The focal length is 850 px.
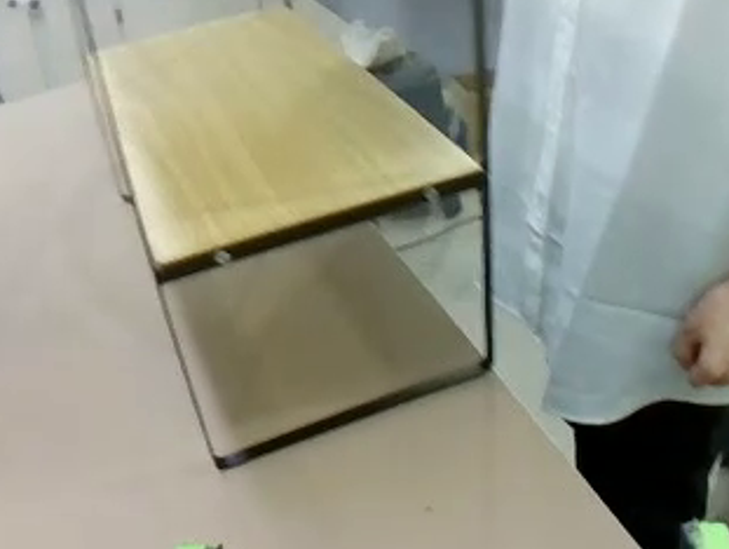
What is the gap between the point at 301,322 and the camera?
66.3cm

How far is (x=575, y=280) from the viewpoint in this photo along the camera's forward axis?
2.222 ft

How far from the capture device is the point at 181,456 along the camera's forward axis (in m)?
0.556

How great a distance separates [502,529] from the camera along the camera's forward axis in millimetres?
482

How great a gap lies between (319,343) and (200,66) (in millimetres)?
256

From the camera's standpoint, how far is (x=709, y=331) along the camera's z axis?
1.911 feet

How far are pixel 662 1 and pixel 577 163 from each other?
0.517ft

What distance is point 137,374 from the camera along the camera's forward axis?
63.1cm

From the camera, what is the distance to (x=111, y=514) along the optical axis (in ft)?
1.703

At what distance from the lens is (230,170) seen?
532 millimetres

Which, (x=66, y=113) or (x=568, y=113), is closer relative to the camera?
(x=568, y=113)

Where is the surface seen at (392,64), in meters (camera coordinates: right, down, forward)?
(0.076, -0.597, 2.357)

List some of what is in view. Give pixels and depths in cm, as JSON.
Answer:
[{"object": "shelf", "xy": [266, 127], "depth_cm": 57.7}]

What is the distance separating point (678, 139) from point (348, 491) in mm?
333

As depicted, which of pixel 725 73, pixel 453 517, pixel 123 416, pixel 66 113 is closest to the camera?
pixel 453 517

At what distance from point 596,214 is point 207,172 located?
0.298 metres

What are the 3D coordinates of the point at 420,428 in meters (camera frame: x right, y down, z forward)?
(0.037, 0.102, 0.557)

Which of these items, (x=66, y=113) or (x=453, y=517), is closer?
(x=453, y=517)
